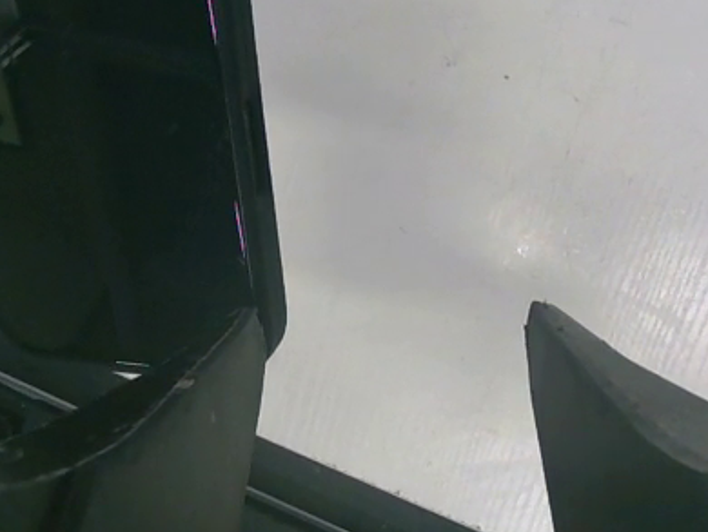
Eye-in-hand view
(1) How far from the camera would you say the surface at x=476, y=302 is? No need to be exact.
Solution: ~14 inches
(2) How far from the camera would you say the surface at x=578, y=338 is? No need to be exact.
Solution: ~5 inches
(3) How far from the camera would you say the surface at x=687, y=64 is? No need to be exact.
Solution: ~13 inches
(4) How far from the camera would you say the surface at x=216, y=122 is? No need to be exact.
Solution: ~5 inches
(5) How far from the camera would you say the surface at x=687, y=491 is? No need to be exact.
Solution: ~3 inches
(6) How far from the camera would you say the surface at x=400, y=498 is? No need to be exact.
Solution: ~15 inches
